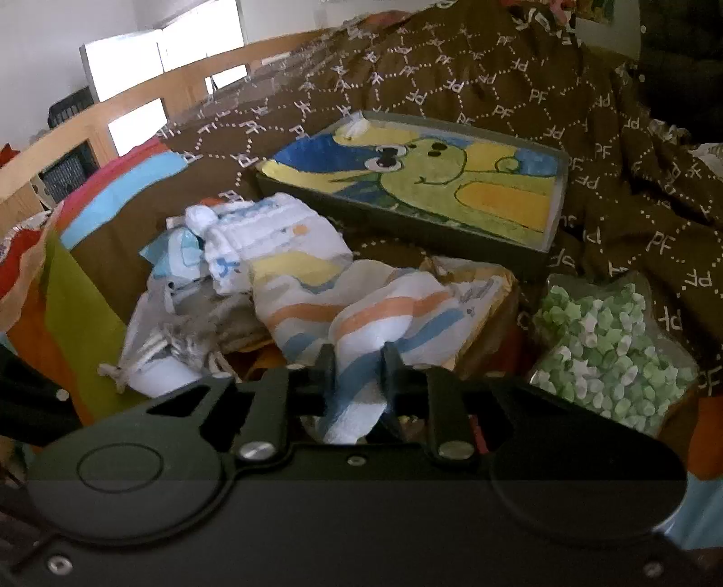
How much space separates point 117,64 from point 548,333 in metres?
2.215

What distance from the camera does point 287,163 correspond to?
17.96 inches

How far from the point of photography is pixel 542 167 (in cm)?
43.4

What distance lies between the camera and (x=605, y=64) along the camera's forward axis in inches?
16.90

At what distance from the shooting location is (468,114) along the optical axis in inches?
20.82

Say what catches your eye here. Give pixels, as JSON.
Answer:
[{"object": "striped cloth", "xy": [362, 325]}]

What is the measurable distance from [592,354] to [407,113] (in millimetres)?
513

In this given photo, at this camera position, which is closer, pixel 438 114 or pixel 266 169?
pixel 266 169

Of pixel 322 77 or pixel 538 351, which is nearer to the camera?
pixel 538 351

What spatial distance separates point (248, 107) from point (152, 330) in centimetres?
45.2

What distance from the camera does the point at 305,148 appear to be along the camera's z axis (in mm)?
486

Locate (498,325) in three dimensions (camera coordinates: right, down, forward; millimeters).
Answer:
(95, 34, 223)

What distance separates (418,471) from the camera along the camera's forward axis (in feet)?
0.171

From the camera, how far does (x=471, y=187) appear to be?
16.89 inches

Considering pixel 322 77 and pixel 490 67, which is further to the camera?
pixel 322 77

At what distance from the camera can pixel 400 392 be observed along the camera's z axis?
0.293 feet

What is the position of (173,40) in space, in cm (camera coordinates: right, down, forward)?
(-121.8, -152.7, 150.3)

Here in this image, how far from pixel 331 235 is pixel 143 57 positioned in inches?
89.25
